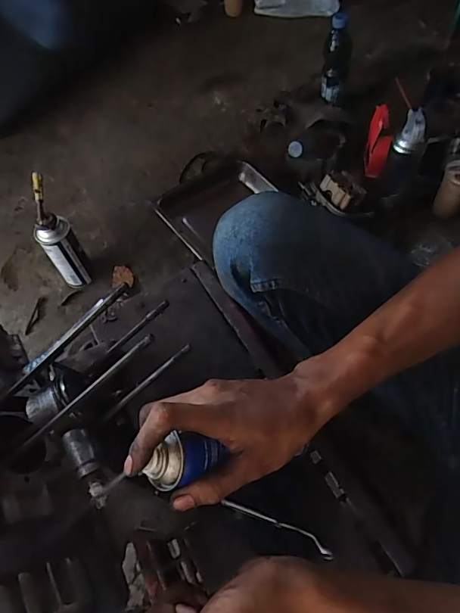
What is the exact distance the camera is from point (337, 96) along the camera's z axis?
105.5 cm

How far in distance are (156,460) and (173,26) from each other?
1.420 metres

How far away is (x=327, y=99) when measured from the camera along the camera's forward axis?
1066mm

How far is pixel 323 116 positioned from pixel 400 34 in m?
0.469

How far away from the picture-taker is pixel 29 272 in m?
0.988

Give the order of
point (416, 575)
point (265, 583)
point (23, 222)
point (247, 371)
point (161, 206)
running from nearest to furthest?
1. point (265, 583)
2. point (416, 575)
3. point (247, 371)
4. point (161, 206)
5. point (23, 222)

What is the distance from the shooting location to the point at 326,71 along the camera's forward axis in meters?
1.015

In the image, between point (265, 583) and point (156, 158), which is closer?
point (265, 583)

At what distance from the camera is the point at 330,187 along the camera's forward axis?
2.811 feet

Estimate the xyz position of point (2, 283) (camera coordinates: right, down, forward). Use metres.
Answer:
(-0.507, -0.051, 0.964)

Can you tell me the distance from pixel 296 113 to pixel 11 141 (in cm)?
76.8

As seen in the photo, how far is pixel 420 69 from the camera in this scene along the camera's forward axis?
1.162 meters

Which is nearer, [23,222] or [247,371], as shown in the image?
[247,371]

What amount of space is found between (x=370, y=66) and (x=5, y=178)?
40.54 inches

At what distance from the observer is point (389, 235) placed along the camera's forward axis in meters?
0.930

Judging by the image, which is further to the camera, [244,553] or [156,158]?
[156,158]

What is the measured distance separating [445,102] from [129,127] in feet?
2.536

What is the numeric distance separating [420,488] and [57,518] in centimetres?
46.3

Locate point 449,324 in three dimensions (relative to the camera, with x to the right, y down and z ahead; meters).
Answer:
(0.202, 0.016, 0.397)

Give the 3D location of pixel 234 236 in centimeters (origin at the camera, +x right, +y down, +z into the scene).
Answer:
(0.4, -6.8, 41.9)

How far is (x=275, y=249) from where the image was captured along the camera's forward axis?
400 mm

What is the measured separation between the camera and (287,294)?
424 mm

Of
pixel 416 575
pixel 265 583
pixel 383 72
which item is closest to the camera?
pixel 265 583
